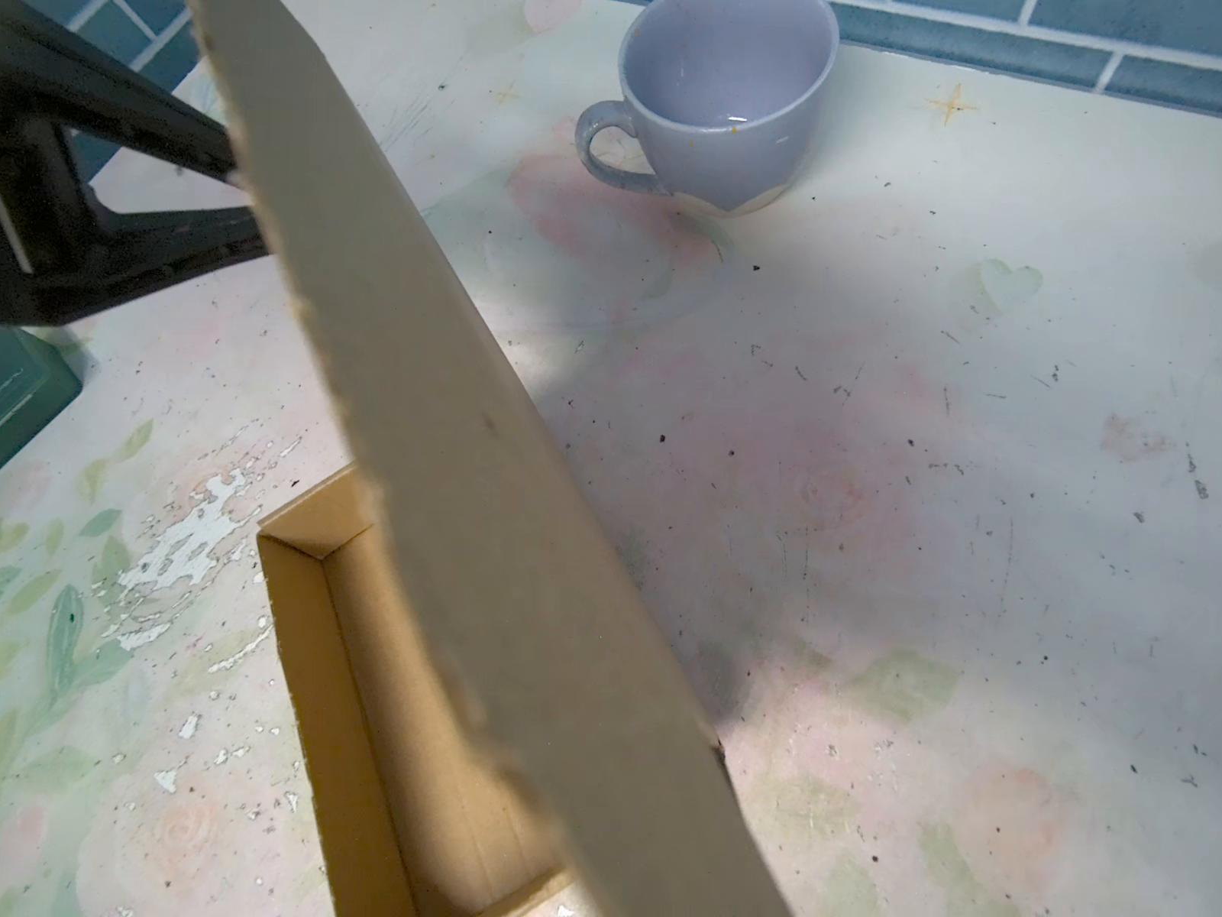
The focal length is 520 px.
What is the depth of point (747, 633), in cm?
25.8
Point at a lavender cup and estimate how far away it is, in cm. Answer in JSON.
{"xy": [723, 104], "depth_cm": 34.8}
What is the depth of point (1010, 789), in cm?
22.4
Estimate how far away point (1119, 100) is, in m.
0.331
